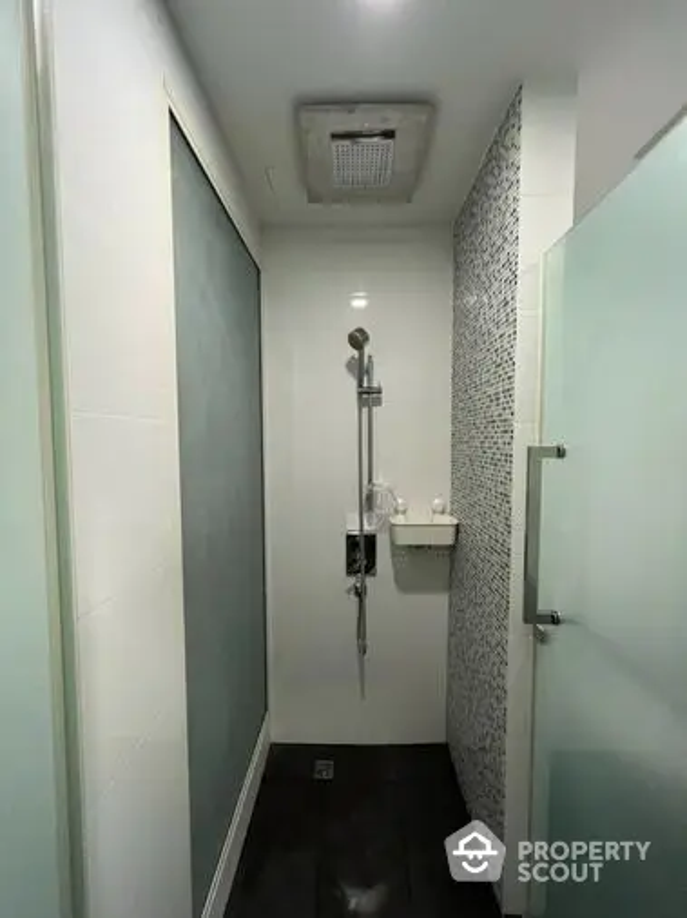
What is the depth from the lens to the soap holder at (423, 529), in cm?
196.4
